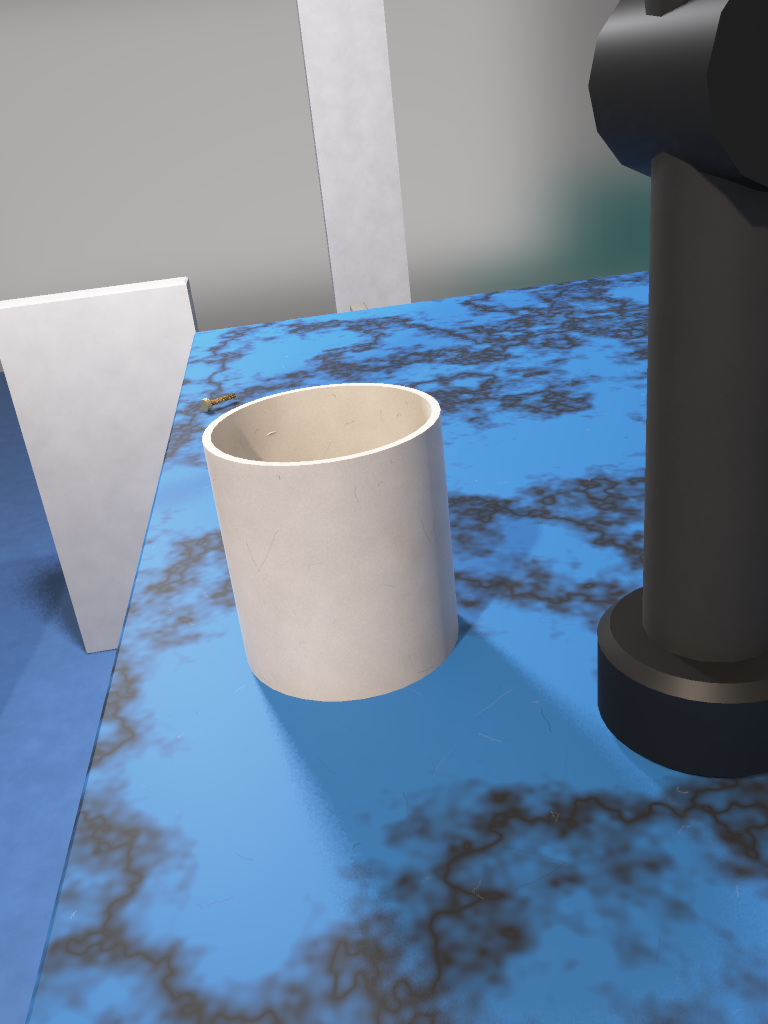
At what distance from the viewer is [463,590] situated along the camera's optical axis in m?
0.39

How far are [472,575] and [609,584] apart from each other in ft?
0.20

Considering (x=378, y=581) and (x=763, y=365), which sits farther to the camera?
(x=378, y=581)

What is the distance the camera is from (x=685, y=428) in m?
0.24

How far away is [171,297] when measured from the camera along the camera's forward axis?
171.1cm

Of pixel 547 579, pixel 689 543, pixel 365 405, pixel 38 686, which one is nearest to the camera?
pixel 689 543

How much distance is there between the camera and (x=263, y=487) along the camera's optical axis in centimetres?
29.3

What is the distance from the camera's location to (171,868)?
26.1 cm

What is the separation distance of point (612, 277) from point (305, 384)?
41.3 centimetres

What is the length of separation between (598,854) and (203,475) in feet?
1.18

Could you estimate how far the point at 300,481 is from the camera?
288mm

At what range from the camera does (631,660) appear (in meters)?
0.27

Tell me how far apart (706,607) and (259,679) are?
16.9 cm

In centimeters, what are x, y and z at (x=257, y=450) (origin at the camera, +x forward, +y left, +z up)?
(35.8, 5.1, 2.5)

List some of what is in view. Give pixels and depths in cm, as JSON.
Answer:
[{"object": "mug", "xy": [337, 537], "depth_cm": 29.7}]

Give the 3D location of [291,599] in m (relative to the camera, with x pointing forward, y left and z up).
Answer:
(0.309, 0.032, -0.030)

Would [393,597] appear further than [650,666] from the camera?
Yes

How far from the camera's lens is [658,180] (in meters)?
0.22
